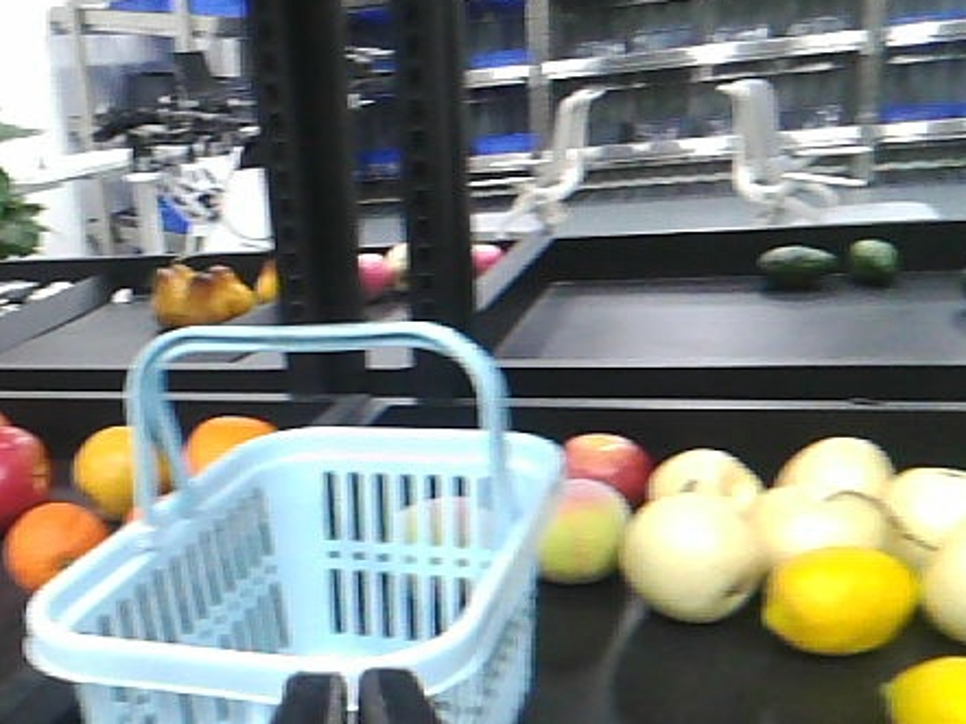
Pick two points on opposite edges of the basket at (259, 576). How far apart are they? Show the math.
Real size ≈ 26.5 cm
Edge pixels: (27, 648), (556, 486)
Size in pixels = sqrt((556 - 27)^2 + (648 - 486)^2) = 553 px
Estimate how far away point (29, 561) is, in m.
0.794
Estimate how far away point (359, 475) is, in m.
0.664
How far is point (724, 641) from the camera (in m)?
0.675
